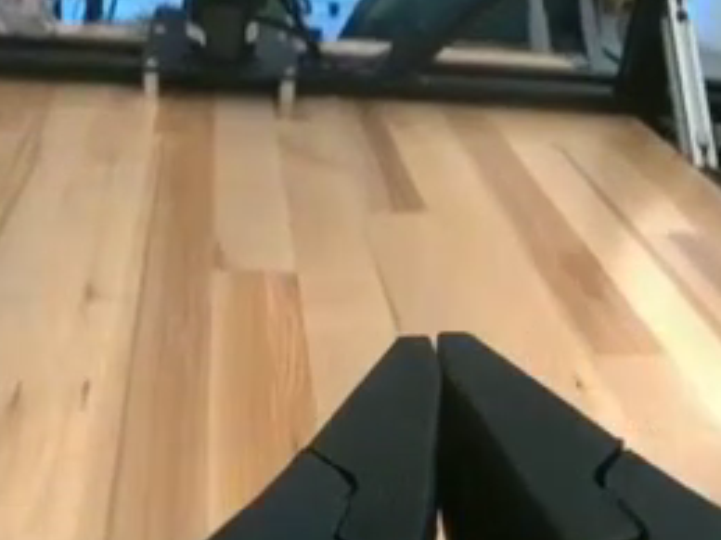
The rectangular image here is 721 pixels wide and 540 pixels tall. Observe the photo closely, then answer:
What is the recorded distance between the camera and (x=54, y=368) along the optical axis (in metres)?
0.38

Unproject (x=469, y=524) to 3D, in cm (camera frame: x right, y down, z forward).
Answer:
(1.0, 2.4, 8.7)

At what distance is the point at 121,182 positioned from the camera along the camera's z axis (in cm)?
54.9

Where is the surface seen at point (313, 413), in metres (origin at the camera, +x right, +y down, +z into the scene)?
(-0.019, 0.058, 0.372)

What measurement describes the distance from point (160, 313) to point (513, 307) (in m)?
0.18

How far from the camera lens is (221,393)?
377 millimetres

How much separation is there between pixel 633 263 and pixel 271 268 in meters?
0.21

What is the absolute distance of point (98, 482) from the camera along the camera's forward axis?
324mm

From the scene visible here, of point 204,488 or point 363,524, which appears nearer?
point 363,524

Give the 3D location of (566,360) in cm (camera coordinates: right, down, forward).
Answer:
(9.7, 4.2, 42.7)

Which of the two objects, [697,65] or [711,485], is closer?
[711,485]

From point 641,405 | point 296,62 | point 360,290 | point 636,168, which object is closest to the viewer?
point 641,405

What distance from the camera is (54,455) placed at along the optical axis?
33.4 centimetres

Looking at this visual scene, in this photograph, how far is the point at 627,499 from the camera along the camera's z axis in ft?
0.22

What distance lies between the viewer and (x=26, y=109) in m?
0.64

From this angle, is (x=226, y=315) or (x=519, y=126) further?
(x=519, y=126)

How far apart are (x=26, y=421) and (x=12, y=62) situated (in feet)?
1.43

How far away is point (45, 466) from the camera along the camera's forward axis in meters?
0.33

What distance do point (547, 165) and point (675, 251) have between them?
0.458ft

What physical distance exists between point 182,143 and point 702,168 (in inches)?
15.40

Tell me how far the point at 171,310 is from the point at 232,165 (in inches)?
7.38

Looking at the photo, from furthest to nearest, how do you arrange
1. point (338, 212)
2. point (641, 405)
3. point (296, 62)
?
point (296, 62) > point (338, 212) > point (641, 405)

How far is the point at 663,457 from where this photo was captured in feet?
1.22
